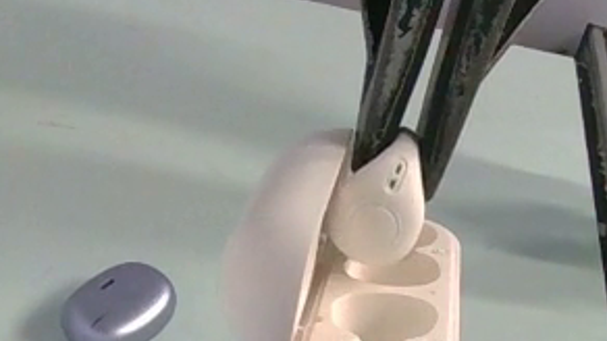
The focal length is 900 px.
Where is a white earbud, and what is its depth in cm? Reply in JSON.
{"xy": [375, 219], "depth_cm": 15.0}
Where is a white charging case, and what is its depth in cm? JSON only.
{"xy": [344, 325], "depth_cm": 13.8}
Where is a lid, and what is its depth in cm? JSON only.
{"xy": [271, 250], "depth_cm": 13.4}
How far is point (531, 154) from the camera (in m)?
0.705
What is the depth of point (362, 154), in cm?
15.4
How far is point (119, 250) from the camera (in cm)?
54.3
